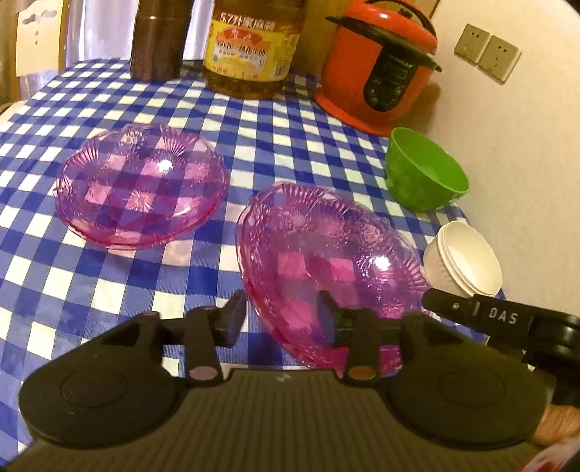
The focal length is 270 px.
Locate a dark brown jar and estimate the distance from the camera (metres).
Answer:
(156, 40), 0.375 metres

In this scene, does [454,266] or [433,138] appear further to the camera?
[433,138]

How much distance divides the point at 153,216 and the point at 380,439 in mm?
268

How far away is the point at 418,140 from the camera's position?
40.2cm

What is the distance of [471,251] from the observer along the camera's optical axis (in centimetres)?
32.6

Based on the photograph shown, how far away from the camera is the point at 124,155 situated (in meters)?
0.291

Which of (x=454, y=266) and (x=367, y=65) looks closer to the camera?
(x=454, y=266)

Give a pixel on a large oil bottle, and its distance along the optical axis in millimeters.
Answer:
[250,47], 372 millimeters

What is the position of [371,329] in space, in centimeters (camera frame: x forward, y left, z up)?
(8.6, -3.1, -3.5)

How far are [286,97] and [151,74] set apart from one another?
0.280 metres

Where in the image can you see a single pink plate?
(141,185)

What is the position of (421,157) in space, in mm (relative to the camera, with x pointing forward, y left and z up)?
(412, -240, 124)

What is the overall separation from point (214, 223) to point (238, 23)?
1.090ft

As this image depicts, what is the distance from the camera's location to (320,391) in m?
0.054

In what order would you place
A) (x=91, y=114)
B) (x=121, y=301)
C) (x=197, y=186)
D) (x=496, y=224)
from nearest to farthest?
(x=121, y=301), (x=197, y=186), (x=91, y=114), (x=496, y=224)

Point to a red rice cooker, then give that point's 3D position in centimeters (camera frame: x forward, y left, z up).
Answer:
(377, 69), at (39.1, -16.5, 27.8)

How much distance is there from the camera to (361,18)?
14.23 inches

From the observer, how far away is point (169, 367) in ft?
0.559

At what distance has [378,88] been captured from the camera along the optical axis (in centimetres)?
41.7

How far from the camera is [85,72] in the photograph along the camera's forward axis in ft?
1.330

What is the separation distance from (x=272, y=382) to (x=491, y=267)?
0.376 m
